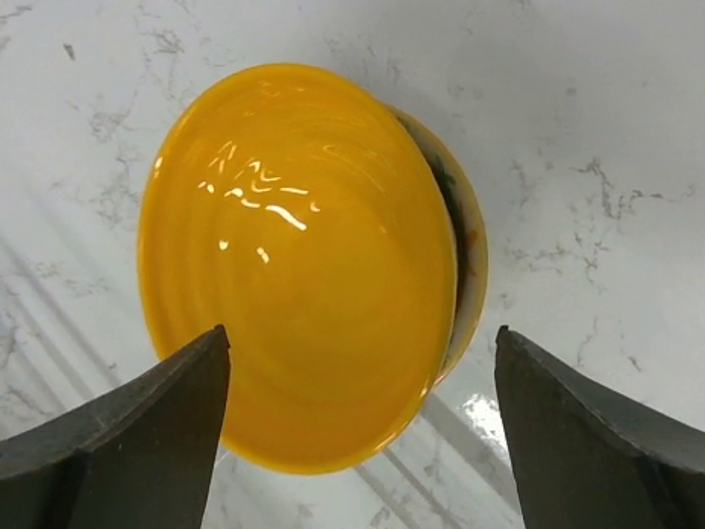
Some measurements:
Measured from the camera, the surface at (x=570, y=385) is 0.103 meters away.
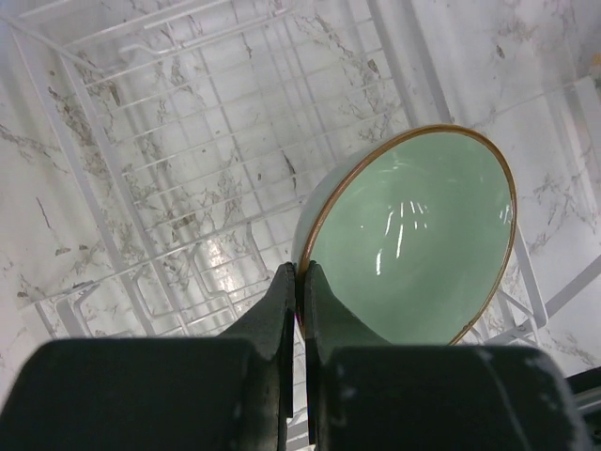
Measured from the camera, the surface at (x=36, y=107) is 0.349 meters away.
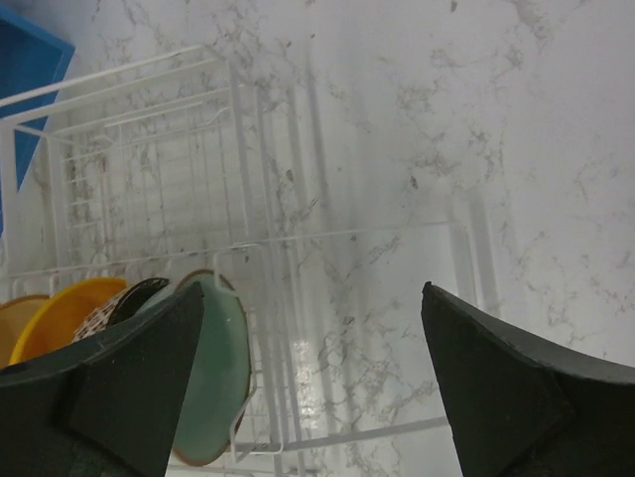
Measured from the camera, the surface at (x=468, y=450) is 0.105 meters away.
